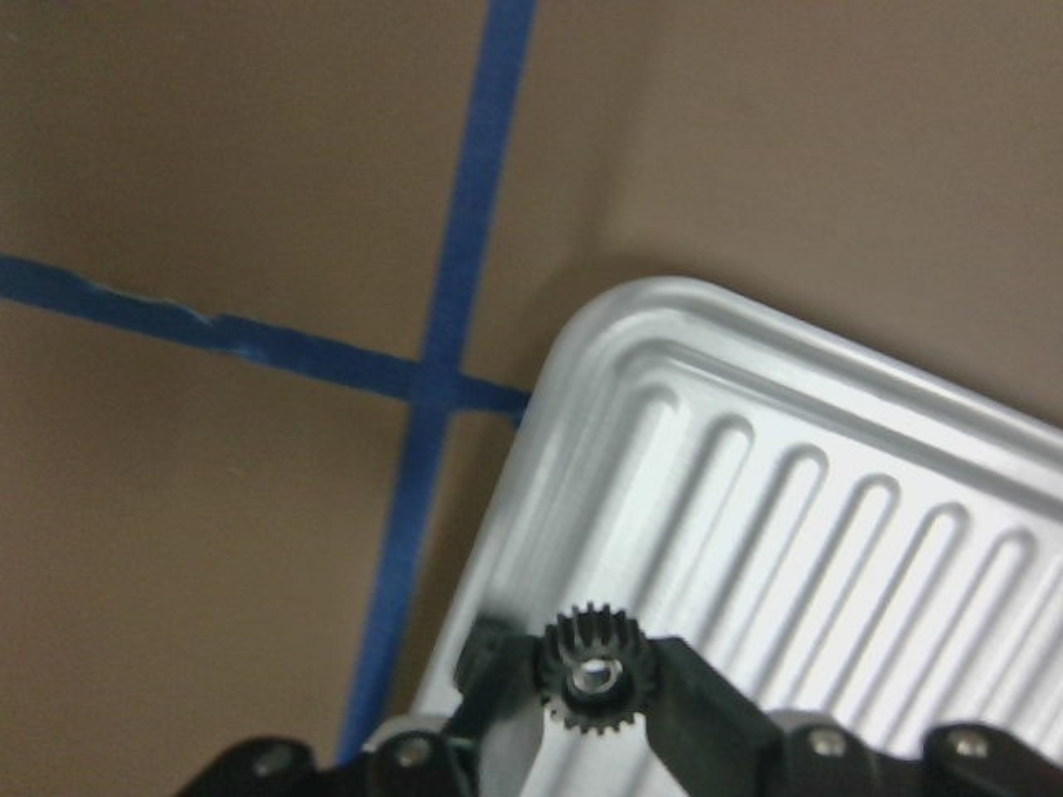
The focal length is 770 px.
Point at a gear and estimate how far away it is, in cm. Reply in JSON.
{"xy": [595, 660], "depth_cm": 15.1}
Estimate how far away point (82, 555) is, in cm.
19.2
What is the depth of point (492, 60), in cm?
16.8
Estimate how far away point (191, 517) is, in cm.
19.0
